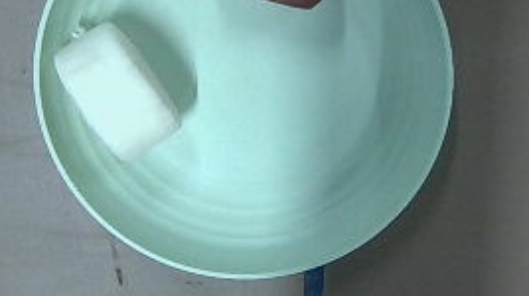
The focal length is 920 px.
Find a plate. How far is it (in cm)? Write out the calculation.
Position in the image: (316, 109)
Edge pixels: (34, 74), (453, 74)
Span in pixels = 453 - 34 = 419 px
Physical span ≈ 19.9 cm
Distance = focal length · physical span / span in pixels = 920 · 19.9 / 419 = 43.7 cm
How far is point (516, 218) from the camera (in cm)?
48.2
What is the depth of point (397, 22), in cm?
44.7
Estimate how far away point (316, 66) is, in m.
0.460
